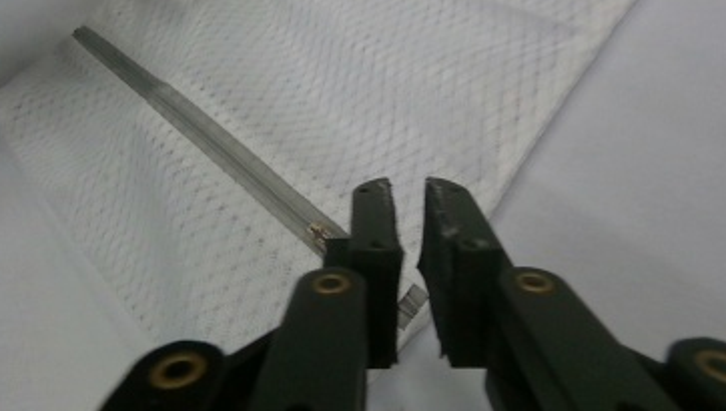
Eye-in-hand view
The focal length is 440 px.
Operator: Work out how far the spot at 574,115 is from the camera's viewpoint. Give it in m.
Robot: 0.163 meters
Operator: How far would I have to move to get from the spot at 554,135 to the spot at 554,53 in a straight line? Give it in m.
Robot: 0.038 meters
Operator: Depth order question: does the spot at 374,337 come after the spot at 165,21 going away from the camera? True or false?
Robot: false
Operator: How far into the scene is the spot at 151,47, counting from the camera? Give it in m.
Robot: 0.262 meters
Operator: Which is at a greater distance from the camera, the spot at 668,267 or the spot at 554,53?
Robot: the spot at 554,53
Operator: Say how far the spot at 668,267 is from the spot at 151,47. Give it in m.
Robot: 0.280 meters
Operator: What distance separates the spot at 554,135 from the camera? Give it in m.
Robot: 0.161 meters
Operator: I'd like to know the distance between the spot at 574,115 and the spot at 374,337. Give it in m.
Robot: 0.131 meters
